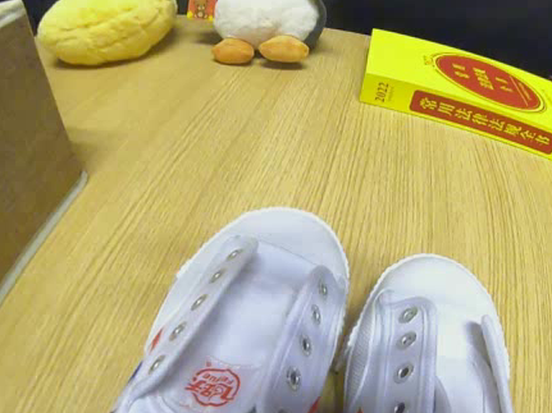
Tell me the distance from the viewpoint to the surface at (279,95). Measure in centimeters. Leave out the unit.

40.6

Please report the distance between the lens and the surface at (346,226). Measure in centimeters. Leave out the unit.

28.0

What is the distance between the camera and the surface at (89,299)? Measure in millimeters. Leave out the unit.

230

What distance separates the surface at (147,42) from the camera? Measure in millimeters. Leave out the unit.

446

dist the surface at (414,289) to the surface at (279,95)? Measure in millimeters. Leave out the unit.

281

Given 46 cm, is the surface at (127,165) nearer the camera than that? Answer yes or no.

Yes.

